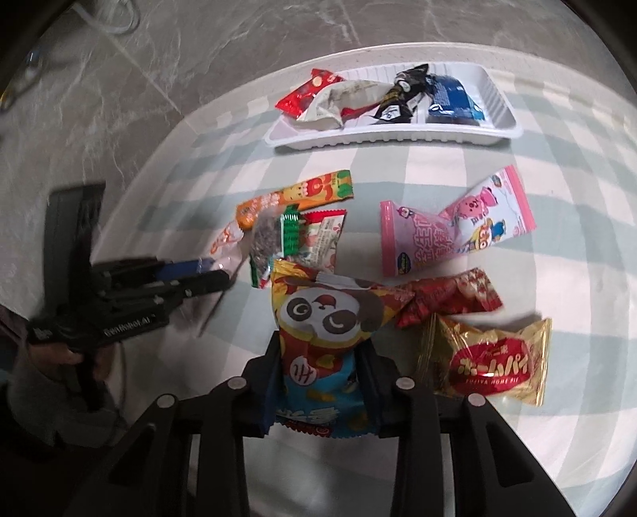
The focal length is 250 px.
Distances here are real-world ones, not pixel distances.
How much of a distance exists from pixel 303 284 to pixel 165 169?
0.54m

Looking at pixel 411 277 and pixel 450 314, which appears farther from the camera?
pixel 411 277

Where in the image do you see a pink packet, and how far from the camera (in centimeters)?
(450, 227), 13.1 centimeters

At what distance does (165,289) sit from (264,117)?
354 mm

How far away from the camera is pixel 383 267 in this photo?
0.16 meters

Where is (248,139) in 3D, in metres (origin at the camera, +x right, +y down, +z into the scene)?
(-0.114, -0.218, 0.334)

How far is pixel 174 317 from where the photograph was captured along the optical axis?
8.94 inches

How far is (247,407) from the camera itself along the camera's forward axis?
0.230ft

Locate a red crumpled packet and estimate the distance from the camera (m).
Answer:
[450,298], 0.113 m

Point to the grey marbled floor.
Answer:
(159, 80)

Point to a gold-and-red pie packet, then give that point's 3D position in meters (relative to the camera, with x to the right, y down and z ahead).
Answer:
[490, 358], at (0.085, 0.041, 0.094)

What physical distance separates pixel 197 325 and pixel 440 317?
20.4 centimetres

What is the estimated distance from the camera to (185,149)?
456 millimetres

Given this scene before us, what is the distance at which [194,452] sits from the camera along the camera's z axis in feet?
0.46

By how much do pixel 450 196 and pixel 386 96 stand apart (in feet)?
0.42

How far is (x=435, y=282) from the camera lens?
4.69 inches

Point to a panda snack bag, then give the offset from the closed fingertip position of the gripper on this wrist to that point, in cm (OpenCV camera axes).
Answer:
[325,322], offset (0.1, -1.7, -2.7)

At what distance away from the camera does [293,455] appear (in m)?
0.13

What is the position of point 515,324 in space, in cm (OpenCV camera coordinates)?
(12.0, 3.0, 11.1)

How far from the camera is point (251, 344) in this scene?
7.00 inches

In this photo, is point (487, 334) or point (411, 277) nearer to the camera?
point (487, 334)

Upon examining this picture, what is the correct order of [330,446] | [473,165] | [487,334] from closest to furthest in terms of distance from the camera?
1. [487,334]
2. [330,446]
3. [473,165]
